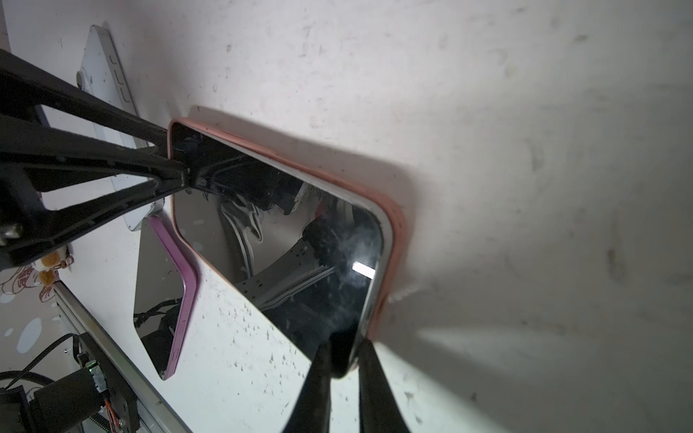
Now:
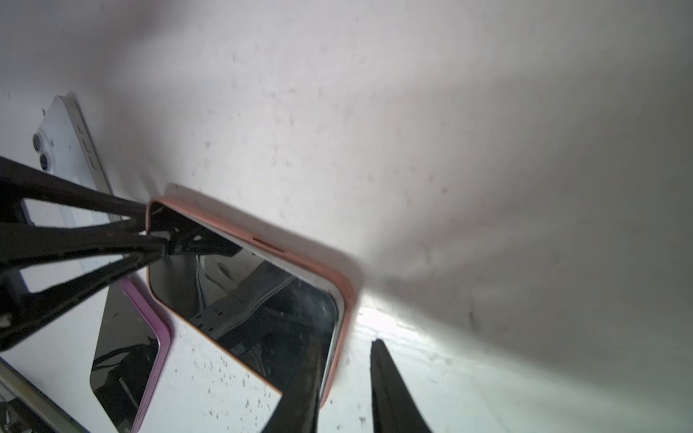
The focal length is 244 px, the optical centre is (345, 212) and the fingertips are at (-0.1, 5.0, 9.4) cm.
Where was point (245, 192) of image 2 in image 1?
[270, 101]
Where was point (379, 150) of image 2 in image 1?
out of view
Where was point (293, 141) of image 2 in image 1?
[330, 17]
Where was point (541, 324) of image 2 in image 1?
out of view
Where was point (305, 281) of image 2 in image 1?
[338, 197]
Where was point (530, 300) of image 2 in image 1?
out of view
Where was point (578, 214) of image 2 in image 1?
out of view
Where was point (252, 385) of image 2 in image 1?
[277, 338]
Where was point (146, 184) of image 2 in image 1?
[171, 113]
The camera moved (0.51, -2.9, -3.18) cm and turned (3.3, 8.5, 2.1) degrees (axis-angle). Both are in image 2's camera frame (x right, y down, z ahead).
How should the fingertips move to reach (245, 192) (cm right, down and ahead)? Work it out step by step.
Same point in image 1: (270, 101)
Lens distortion: small
Without the rotation = (270, 101) rotated by (-3.3, -8.5, -2.1) degrees = (227, 115)
Parallax in y = 115 - 192 = -77 px
Pixels from centre = 115 - 212 = -97 px
Depth = (focal length · move down - pixels from centre · move ahead) / parallax = (244 · (-2.9) - (-97) · (-3.18)) / (-77) = (-707.6 - 308.46) / (-77) = -1016.06 / (-77) = 13.2 cm
Right of the camera = (x - centre x) · depth / focal length = (245 - 345) · 13.2 / 244 = -5.4 cm
Down from the camera = (y - centre y) · depth / focal length = (192 - 212) · 13.2 / 244 = -1.1 cm
Offset = (right, down, depth) - fingertips = (-5.4, -1.1, 13.2) - (-0.1, 5.0, 9.4) = (-5.3, -6.1, 3.8) cm
Would closing now pinch that exact spot? no
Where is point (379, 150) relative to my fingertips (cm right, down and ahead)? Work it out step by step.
Same point in image 1: out of view, so can't triangulate
Estimated depth ≈ 10.7 cm
Right of the camera = (x - centre x) · depth / focal length = (379 - 345) · 10.7 / 244 = 1.5 cm
Down from the camera = (y - centre y) · depth / focal length = (150 - 212) · 10.7 / 244 = -2.7 cm
Offset = (right, down, depth) - fingertips = (1.5, -2.7, 10.7) - (-0.1, 5.0, 9.4) = (1.6, -7.7, 1.3) cm
Would closing now pinch that exact spot? no
